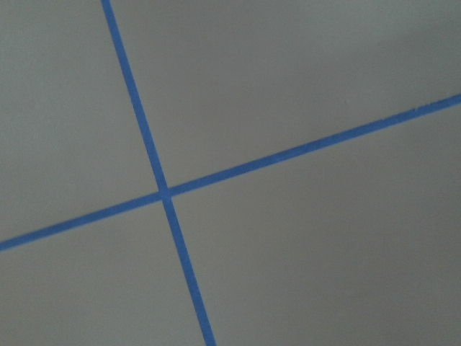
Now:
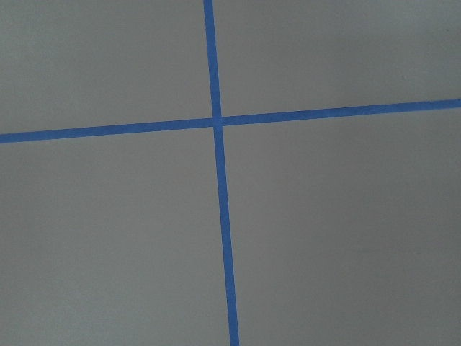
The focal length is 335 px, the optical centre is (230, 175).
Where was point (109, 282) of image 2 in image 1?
out of view
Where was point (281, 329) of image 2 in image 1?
out of view
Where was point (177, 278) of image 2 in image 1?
out of view
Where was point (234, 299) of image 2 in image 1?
out of view
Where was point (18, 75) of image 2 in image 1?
out of view
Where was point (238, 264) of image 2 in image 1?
out of view
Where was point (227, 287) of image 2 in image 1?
out of view
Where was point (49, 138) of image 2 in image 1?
out of view
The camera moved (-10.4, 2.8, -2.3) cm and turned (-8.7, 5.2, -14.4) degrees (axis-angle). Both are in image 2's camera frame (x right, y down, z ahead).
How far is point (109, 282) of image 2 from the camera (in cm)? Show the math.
Match in image 1: out of view, so can't triangulate
Depth by eye ≈ 36.6 cm
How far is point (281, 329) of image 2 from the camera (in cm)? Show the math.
Match in image 1: out of view, so can't triangulate
Depth by eye ≈ 36.7 cm
